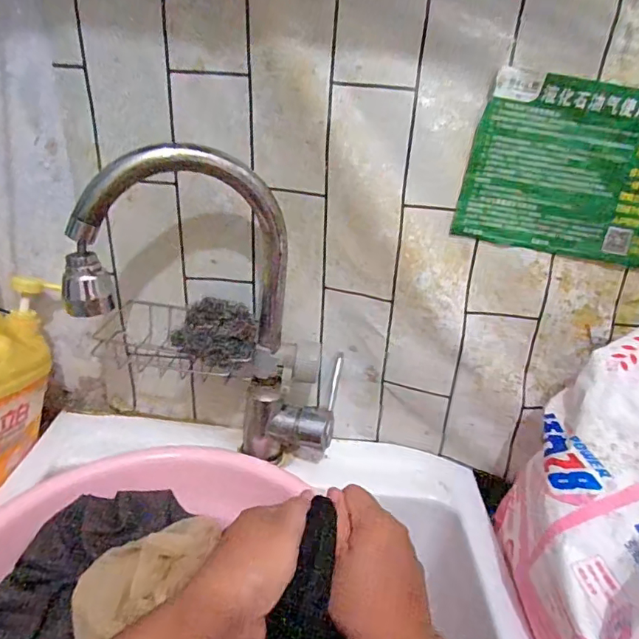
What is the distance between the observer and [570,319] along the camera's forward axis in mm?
492

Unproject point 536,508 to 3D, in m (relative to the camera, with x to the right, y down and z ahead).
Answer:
(0.182, 0.159, 0.417)

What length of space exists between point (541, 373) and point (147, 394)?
444mm

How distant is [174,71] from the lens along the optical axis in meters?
0.45

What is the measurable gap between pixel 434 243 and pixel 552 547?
271 mm

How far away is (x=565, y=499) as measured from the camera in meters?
0.38

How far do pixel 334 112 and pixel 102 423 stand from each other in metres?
0.41

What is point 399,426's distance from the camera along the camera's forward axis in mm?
578

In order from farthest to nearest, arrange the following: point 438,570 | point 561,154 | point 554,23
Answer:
point 438,570, point 561,154, point 554,23

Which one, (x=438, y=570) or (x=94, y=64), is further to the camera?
(x=438, y=570)

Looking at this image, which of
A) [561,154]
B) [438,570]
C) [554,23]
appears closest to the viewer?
[554,23]

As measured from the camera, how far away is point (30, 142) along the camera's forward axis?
1.614ft

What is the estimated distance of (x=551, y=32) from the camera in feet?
1.33

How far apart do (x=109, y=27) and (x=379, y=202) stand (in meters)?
0.28

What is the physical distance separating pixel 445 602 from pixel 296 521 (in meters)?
0.23

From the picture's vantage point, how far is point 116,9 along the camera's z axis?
1.414ft

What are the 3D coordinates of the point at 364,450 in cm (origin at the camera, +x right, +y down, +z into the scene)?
(5.4, 15.5, 58.6)

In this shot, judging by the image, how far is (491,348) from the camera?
1.654ft

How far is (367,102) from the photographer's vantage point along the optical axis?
1.424 feet

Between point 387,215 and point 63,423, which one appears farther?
point 63,423

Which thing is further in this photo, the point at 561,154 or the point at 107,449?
the point at 107,449

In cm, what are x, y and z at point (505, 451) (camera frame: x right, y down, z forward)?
(20.3, 14.4, 54.2)

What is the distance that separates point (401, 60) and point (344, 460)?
0.41 meters
